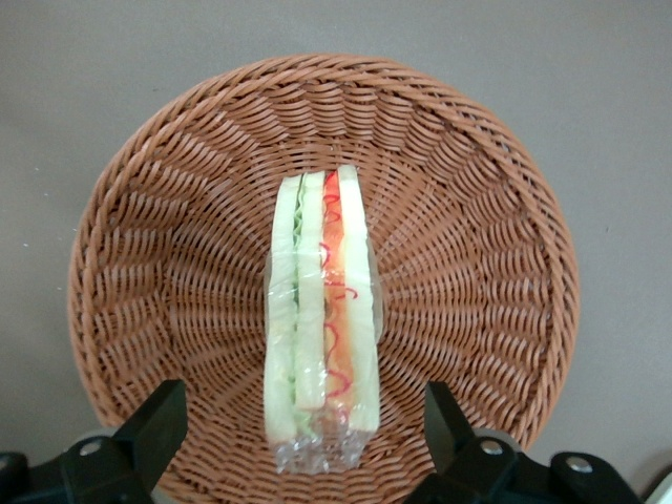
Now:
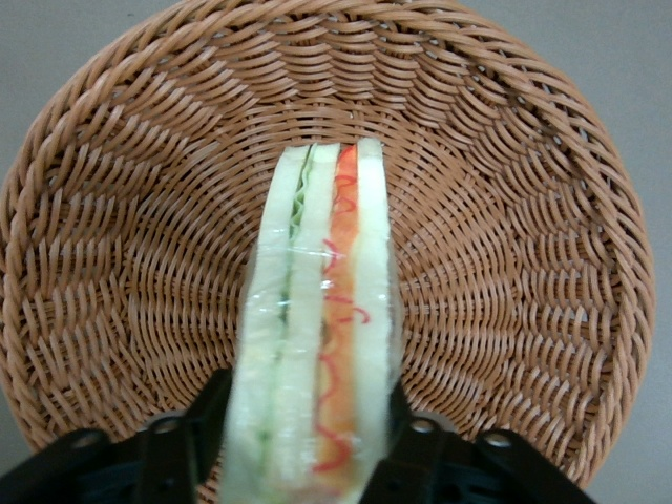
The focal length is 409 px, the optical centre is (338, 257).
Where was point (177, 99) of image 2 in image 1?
[199, 150]
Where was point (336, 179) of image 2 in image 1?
[324, 198]
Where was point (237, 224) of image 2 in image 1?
[251, 241]
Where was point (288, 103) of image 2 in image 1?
[282, 144]
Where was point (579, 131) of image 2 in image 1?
[500, 145]
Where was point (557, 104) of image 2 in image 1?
[481, 127]
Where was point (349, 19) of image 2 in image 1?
[321, 82]
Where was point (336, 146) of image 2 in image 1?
[322, 173]
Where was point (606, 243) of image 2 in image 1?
[533, 226]
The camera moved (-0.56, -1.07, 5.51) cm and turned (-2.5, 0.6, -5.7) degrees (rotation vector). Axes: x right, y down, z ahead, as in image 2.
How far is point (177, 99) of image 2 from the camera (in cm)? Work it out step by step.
In image 1: (199, 150)
Lens distortion: small
With the camera's turn undone = (199, 150) rotated by (2.5, -0.6, 5.7) degrees = (205, 117)
Parallax in x = 205 − 177 = 28 px
Pixels from centre = 205 − 338 = -133 px
Depth = (focal length × move right − pixels from centre × move ahead) ÷ parallax = (409 × (-0.56) − (-133) × 5.51) ÷ 28 = (-229.04 − (-732.83)) ÷ 28 = 503.79 ÷ 28 = 18.0 cm
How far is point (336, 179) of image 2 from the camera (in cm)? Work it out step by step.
In image 1: (324, 198)
Lens distortion: small
With the camera's turn undone = (324, 198) rotated by (2.5, -0.6, 5.7) degrees = (326, 178)
Parallax in x = 326 − 336 = -10 px
Pixels from centre = 326 − 338 = -12 px
Depth = (focal length × move right − pixels from centre × move ahead) ÷ parallax = (409 × (-0.56) − (-12) × 5.51) ÷ (-10) = (-229.04 − (-66.12)) ÷ (-10) = -162.92 ÷ (-10) = 16.3 cm
